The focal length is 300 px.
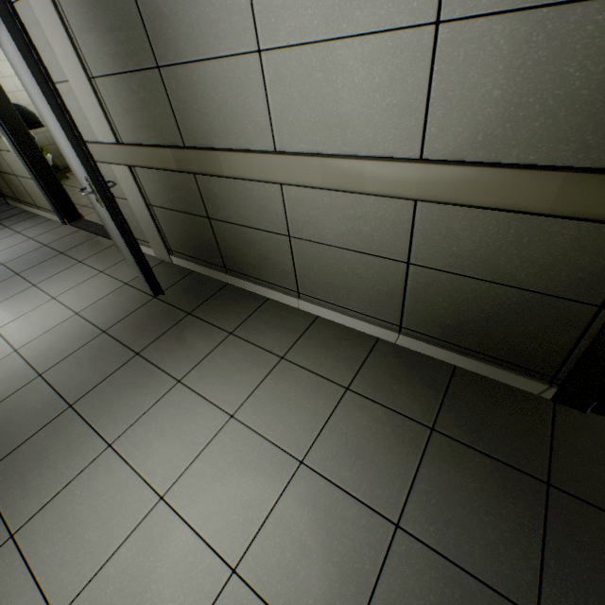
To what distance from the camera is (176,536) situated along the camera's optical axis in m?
1.36

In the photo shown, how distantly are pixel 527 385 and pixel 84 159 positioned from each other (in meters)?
3.08

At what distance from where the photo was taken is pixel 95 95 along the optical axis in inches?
90.9

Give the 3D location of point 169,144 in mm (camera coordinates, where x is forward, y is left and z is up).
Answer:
(2195, 964, 1149)

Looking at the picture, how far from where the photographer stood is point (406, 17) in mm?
1077

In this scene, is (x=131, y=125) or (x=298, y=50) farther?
(x=131, y=125)

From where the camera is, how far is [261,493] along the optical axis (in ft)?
4.78

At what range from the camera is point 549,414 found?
1583 mm

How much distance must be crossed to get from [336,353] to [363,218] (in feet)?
2.97

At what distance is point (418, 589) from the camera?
114 cm

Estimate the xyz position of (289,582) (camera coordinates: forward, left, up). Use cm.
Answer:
(120, 5, -111)

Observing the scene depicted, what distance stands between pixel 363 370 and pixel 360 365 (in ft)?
0.13

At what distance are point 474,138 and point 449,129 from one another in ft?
0.33

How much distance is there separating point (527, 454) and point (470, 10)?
1.82 meters

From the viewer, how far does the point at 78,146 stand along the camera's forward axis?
198cm

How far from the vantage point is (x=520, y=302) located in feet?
4.75

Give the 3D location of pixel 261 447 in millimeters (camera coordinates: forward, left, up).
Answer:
(1628, 221, -781)

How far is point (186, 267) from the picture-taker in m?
3.16

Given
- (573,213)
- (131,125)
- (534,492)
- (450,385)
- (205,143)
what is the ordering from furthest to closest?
1. (131,125)
2. (205,143)
3. (450,385)
4. (534,492)
5. (573,213)

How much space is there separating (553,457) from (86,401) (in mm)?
2677

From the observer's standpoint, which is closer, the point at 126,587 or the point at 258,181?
the point at 126,587

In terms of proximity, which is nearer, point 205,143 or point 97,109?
point 205,143

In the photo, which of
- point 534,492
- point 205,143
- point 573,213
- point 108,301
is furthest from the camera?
point 108,301
